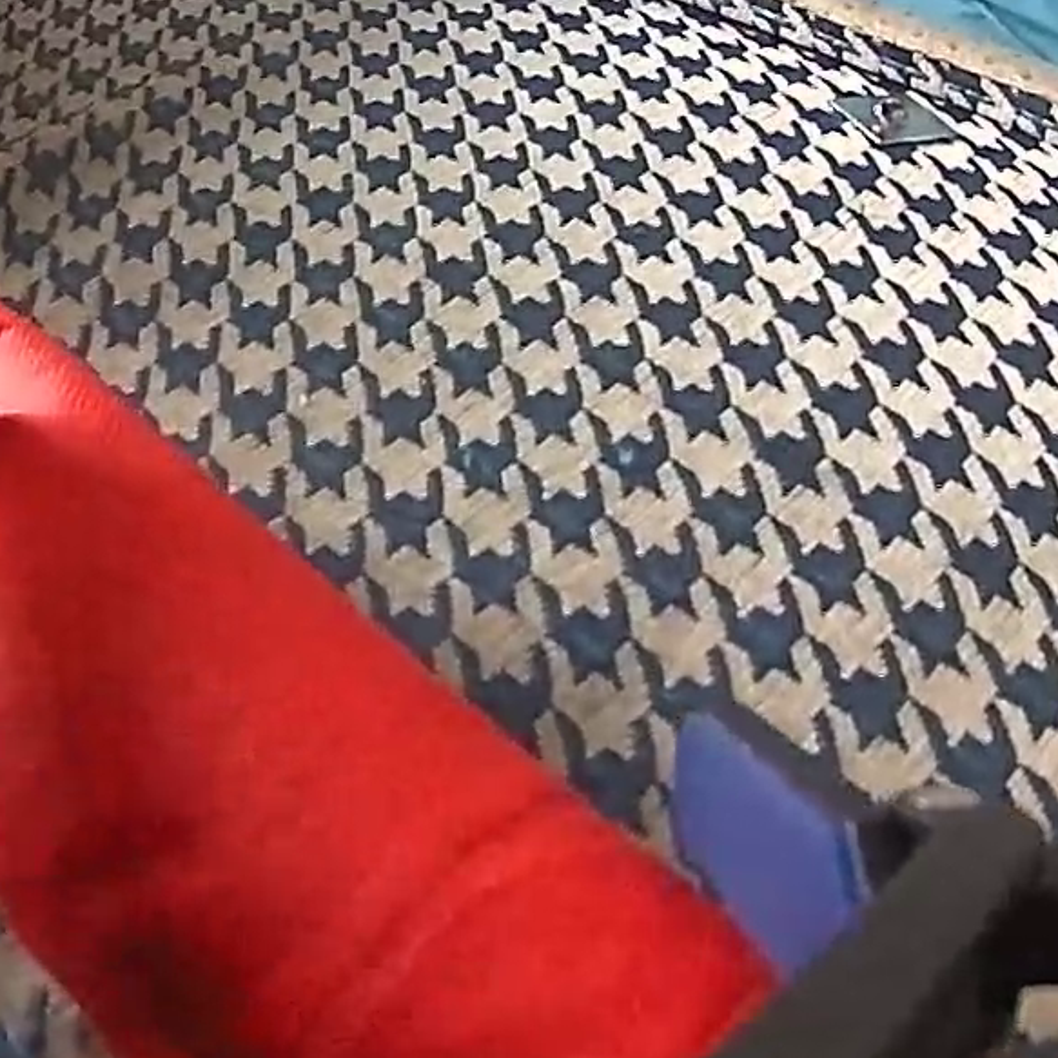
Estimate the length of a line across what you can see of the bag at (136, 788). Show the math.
Actual size ≈ 6.7 cm
Edges: (10, 937), (320, 574)
Apparent size = sqrt((320 - 10)^2 + (937 - 574)^2) = 477 px
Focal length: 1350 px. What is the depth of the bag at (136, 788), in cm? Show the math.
Depth = focal length * actual size / apparent size = 1350 * 6.7 / 477 = 19.0 cm
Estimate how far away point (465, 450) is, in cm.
29.8
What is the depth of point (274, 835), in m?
0.155
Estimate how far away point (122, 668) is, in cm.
17.9
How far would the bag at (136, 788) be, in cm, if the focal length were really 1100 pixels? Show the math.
Depth = focal length * actual size / apparent size = 1100 * 6.7 / 477 = 15.5 cm
